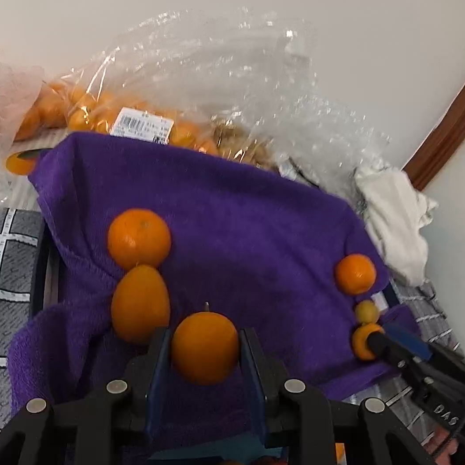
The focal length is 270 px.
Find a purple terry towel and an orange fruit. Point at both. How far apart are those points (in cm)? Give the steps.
Purple terry towel: at (258, 241), depth ≈ 23.6 cm
Orange fruit: at (141, 297), depth ≈ 12.9 cm
Difference in the image plane ≈ 8.7 cm
Depth difference = 23.6 - 12.9 = 10.7 cm
Straight-line distance = √(difference in the image plane² + depth difference²) = √(8.7² + 10.7²) = 13.8 cm
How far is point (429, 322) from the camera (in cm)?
32.5
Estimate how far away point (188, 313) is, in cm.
16.7
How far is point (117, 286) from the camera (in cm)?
13.6
